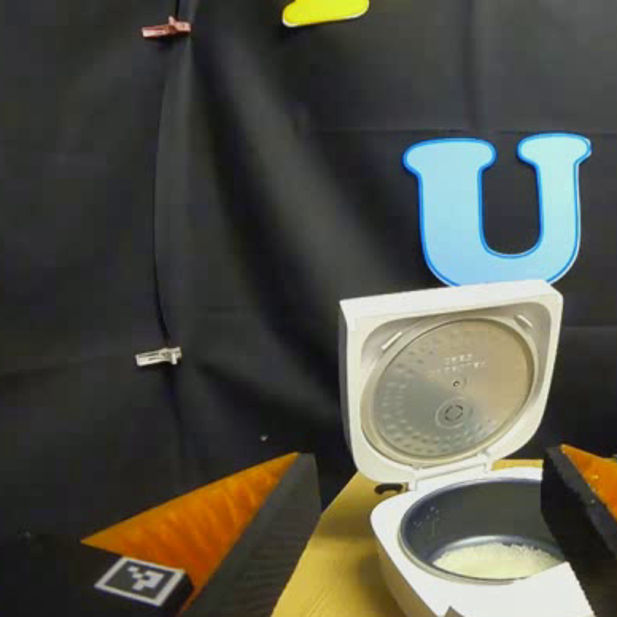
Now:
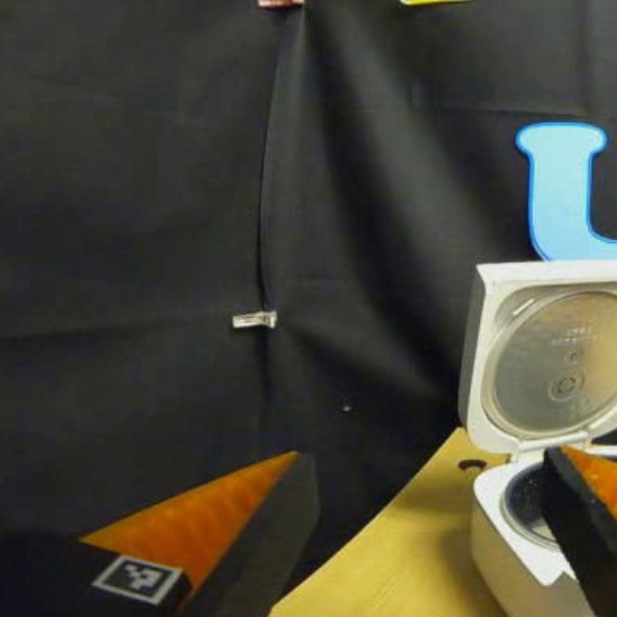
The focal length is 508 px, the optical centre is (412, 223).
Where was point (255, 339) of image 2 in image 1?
[162, 376]
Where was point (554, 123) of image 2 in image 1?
[441, 139]
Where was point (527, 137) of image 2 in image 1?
[414, 156]
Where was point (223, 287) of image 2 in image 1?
[124, 325]
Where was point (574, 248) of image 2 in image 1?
[469, 266]
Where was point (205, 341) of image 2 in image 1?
[113, 380]
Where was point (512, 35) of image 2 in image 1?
[397, 52]
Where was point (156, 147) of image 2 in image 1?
[44, 189]
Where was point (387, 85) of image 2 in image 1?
[272, 110]
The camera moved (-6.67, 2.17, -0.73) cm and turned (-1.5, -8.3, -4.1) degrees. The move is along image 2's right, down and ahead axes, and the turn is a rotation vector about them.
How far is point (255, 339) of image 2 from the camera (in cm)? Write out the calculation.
Match in image 1: (162, 376)
Lens distortion: too large to triangulate
Depth by eye ≈ 97.0 cm
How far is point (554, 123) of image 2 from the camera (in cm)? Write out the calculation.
Match in image 1: (441, 139)
Lens distortion: too large to triangulate
Depth by eye ≈ 89.8 cm
